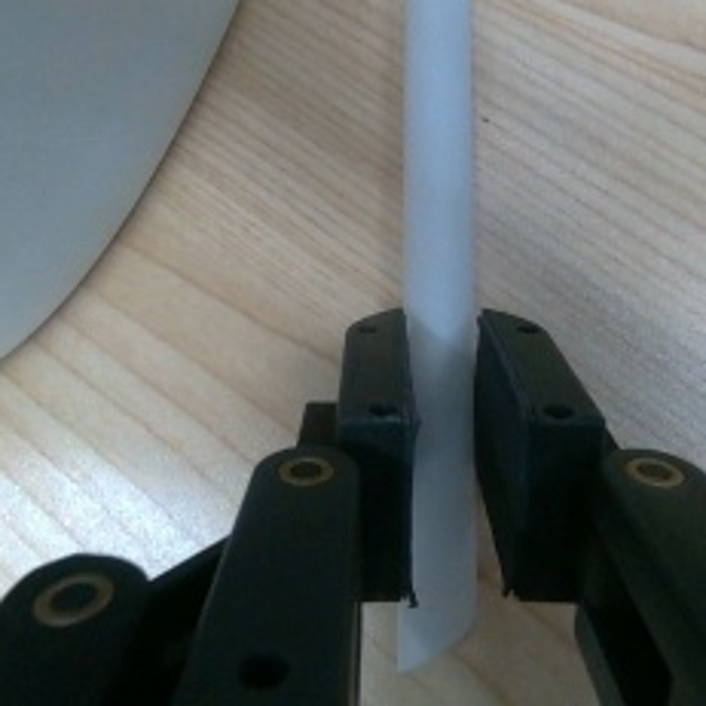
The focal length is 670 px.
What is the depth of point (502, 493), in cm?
8.3
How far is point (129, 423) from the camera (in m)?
0.117
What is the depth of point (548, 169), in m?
0.119
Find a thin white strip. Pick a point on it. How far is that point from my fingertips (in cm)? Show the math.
Where the fingertips would meet: at (426, 389), depth ≈ 11.2 cm
Thin white strip: at (441, 203), depth ≈ 9.7 cm
Ahead = object depth - fingertip depth = 9.7 - 11.2 = -1.5 cm
Right of the fingertips ≈ 0.1 cm
Down from the fingertips ≈ -2.8 cm
Distance = √(ahead² + right² + down²) = √((-1.5)² + 0.1² + (-2.8)²) = 3.2 cm
